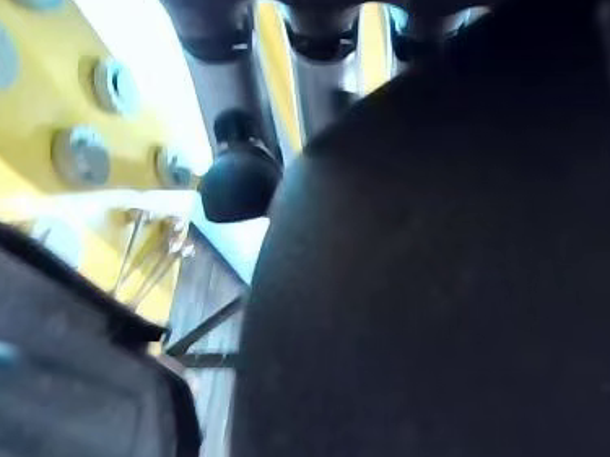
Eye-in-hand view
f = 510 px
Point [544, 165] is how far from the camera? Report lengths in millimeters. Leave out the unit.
48
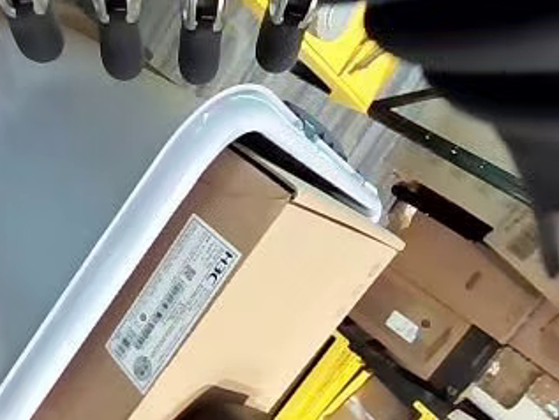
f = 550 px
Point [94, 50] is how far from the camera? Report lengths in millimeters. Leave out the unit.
443
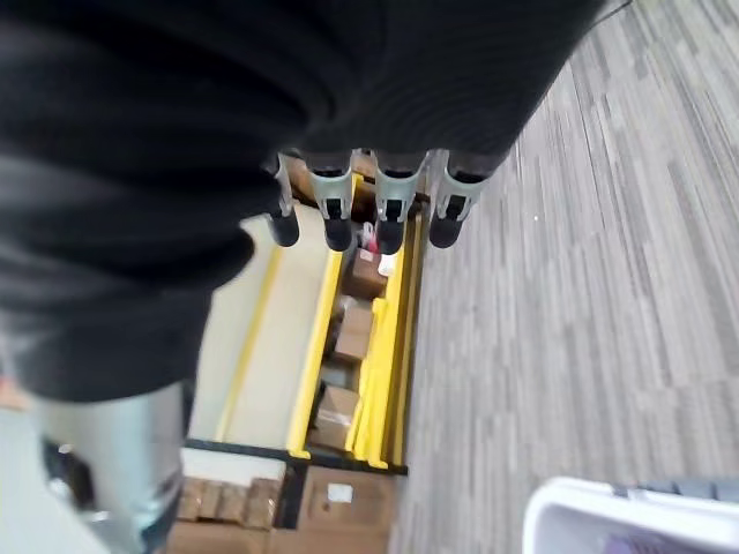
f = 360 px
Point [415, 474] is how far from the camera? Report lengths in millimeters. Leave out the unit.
1700
